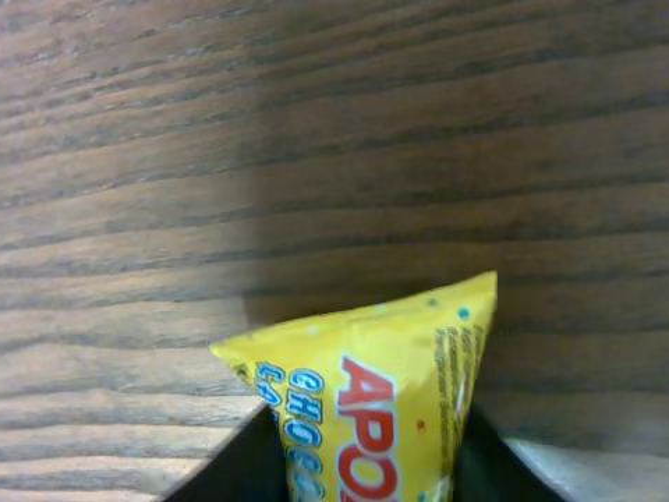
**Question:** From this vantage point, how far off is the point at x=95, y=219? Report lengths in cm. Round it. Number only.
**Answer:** 11

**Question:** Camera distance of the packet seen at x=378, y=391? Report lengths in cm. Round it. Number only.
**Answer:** 7

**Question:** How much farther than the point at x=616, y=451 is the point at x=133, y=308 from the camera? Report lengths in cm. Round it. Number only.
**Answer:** 2

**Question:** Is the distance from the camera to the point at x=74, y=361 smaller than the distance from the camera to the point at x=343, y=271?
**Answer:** No.

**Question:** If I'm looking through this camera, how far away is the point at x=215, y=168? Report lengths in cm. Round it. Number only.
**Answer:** 10

